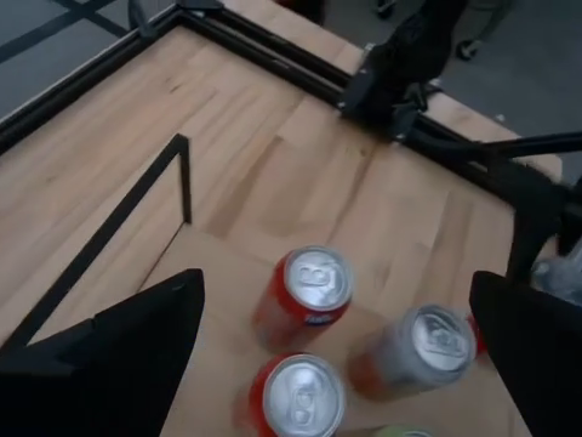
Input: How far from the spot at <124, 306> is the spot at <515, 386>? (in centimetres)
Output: 8.8
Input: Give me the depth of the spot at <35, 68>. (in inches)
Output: 65.7
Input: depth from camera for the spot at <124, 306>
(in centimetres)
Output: 8.1
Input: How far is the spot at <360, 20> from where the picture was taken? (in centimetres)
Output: 234.2
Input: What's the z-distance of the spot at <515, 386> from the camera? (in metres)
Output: 0.087
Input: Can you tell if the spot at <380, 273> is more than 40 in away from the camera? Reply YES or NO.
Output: NO
